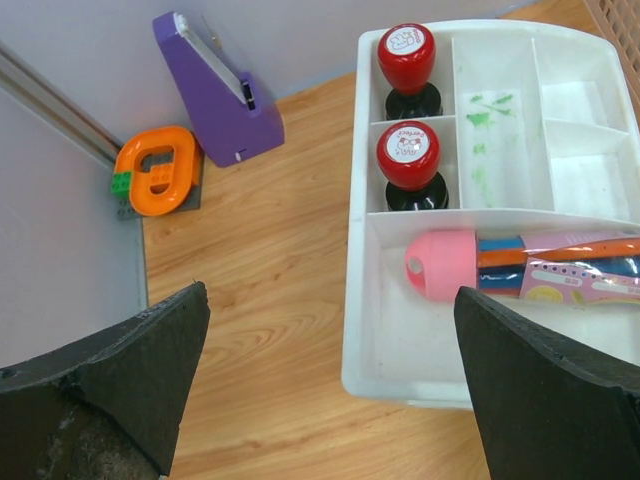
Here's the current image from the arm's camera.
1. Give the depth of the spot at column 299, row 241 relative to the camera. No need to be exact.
54 cm
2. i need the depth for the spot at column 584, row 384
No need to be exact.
7 cm
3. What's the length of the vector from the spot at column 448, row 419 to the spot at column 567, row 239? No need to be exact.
27 cm
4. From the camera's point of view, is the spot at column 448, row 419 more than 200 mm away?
yep
